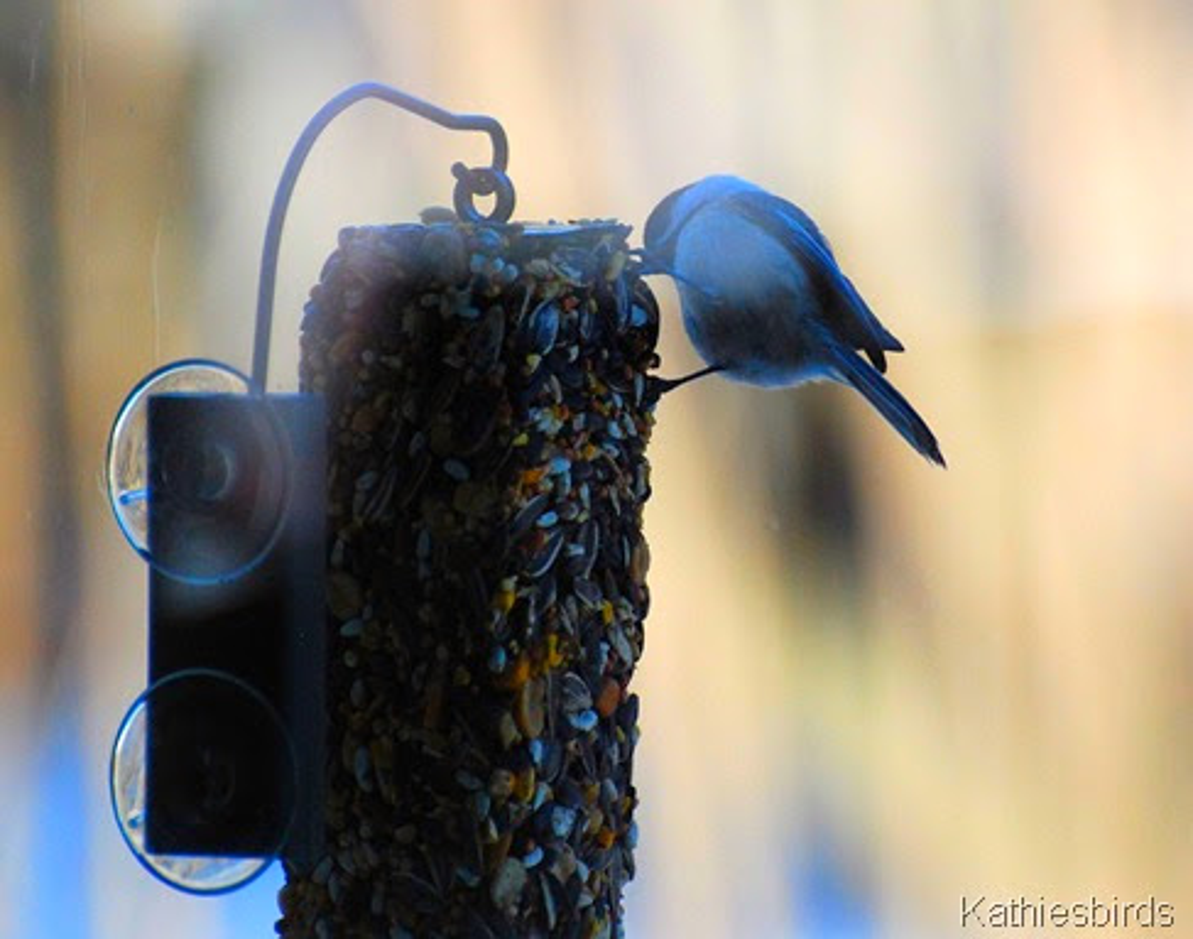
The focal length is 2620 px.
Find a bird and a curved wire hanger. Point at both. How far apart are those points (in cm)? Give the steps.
Bird: at (770, 297), depth ~ 77.8 cm
Curved wire hanger: at (297, 160), depth ~ 71.0 cm
Offset across the image ~ 13.7 cm
Depth offset = 77.8 - 71.0 = 6.8 cm
Straight-line distance = sqrt(offset across the image**2 + depth offset**2) = sqrt(13.7**2 + 6.8**2) = 15.3 cm
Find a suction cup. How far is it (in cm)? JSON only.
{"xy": [204, 780], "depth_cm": 67.1}
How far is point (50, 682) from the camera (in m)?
1.002
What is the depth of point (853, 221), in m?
1.029
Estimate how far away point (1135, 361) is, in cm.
103.5
